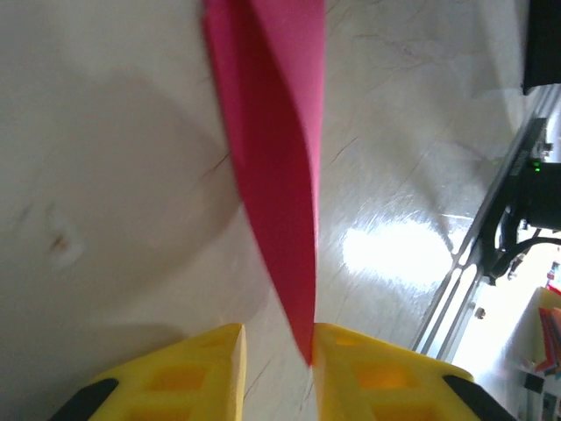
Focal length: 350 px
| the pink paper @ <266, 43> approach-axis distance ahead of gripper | 1.1 in |
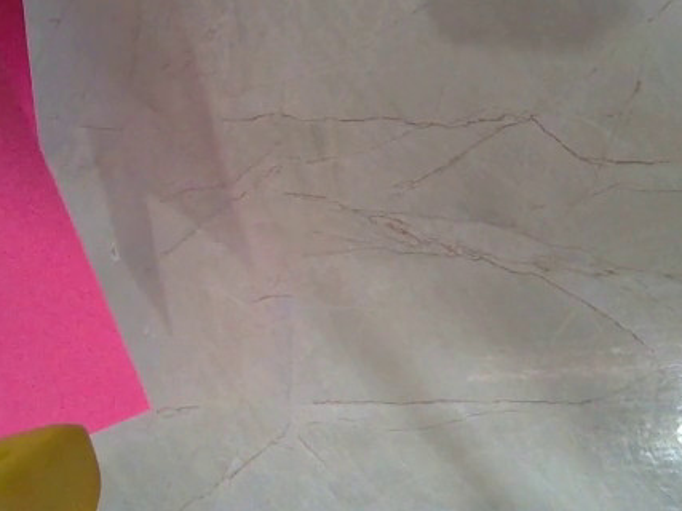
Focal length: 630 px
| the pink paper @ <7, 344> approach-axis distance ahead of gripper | 2.4 in |
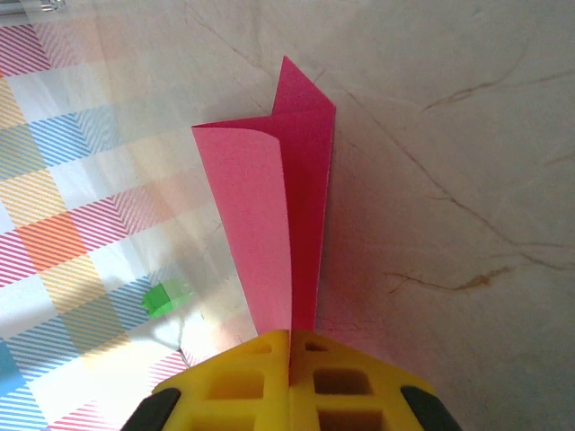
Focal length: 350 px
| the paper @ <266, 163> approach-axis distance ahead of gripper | 0.9 in |
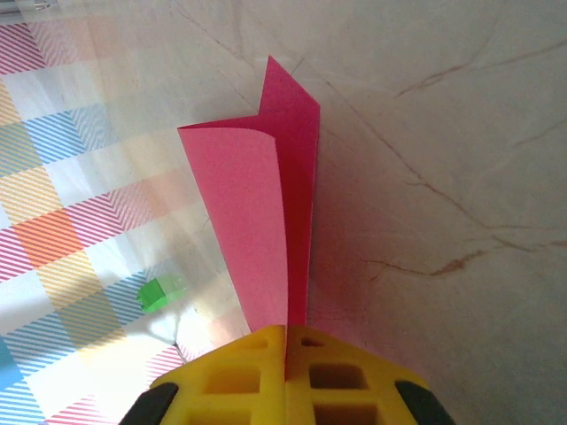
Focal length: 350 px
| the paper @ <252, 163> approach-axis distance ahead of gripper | 1.1 in |
